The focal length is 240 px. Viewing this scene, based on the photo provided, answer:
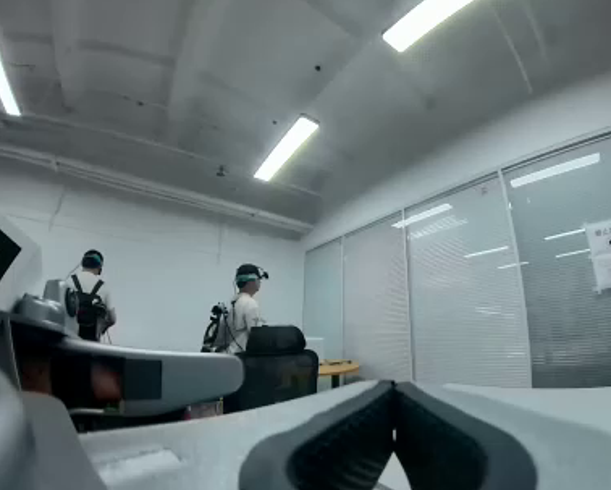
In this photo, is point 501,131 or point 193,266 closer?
point 501,131

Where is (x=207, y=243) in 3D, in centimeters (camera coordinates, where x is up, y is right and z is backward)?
(3.5, -158.1, -409.1)

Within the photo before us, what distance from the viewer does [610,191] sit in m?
0.819

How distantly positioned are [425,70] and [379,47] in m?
0.575

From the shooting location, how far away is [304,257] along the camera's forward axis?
449.5cm

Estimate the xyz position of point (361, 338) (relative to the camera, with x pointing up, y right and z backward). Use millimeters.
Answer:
(-1141, 632, -2794)

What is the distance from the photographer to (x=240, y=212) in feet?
12.978

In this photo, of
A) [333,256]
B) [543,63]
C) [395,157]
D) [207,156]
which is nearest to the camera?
[543,63]

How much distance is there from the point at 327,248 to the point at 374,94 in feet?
7.454

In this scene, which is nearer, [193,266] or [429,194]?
[429,194]

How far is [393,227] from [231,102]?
266.7 cm

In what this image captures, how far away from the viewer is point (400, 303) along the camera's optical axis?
237.9 centimetres

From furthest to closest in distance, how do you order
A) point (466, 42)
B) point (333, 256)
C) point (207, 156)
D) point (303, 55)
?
point (207, 156)
point (333, 256)
point (303, 55)
point (466, 42)

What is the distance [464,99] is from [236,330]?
3.255 m

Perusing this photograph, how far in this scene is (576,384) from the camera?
31.48 inches

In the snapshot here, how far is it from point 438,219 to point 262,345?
1919 millimetres

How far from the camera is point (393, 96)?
2604 mm

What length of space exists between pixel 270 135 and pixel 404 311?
3.072 metres

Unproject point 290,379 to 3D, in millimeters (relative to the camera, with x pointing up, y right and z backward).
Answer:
(-813, -130, -1426)

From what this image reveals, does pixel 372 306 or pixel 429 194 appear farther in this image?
pixel 372 306

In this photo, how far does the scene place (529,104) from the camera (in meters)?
1.454

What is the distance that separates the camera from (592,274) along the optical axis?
87.5 centimetres

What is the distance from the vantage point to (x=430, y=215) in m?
2.251
